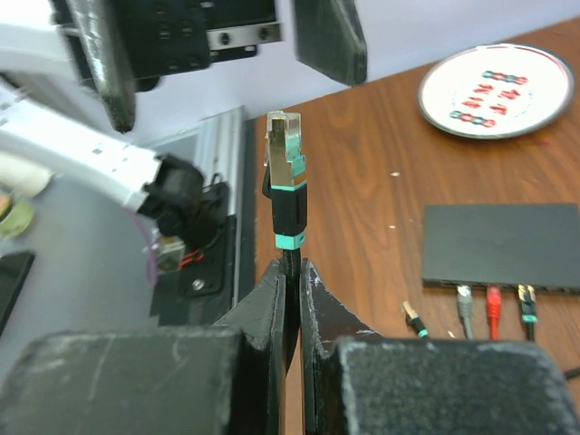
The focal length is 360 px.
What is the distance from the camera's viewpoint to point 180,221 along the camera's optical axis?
457 mm

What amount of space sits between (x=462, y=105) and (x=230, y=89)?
413 mm

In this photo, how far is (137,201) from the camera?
424 mm

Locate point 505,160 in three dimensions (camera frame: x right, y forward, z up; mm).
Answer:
(273, 465, 82)

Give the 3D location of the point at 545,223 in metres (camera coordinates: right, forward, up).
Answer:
(0.268, 0.381, 0.000)

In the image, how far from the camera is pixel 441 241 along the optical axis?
1.344 ft

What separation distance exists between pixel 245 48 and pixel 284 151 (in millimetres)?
110

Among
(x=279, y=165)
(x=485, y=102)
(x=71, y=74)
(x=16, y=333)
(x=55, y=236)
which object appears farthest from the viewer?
(x=55, y=236)

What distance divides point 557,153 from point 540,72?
145 millimetres

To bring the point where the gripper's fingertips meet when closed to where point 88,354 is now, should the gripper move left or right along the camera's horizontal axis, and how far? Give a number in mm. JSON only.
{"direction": "left", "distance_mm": 18}

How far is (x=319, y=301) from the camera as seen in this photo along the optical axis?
0.327 ft

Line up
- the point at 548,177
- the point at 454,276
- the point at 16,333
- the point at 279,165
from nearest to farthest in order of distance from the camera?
the point at 279,165 < the point at 454,276 < the point at 548,177 < the point at 16,333

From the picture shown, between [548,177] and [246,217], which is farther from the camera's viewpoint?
[246,217]

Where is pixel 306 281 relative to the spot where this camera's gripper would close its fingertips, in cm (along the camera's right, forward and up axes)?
(0.5, -3.3, -0.1)

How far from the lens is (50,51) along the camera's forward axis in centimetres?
26.2

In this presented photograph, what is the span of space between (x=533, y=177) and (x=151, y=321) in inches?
21.39

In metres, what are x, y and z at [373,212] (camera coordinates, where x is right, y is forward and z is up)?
(0.105, 0.488, 0.014)

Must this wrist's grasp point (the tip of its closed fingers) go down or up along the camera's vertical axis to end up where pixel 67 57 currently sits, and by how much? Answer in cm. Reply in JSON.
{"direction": "up", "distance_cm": 14.1}

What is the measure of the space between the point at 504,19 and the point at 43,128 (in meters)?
0.701

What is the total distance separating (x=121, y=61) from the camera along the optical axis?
118 millimetres

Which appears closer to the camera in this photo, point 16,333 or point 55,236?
point 16,333

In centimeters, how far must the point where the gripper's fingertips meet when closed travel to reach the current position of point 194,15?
12.4

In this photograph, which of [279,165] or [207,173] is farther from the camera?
[207,173]

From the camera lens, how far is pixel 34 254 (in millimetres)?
674

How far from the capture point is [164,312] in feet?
1.654

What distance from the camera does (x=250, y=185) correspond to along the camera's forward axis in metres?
0.597

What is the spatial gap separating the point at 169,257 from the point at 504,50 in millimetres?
615
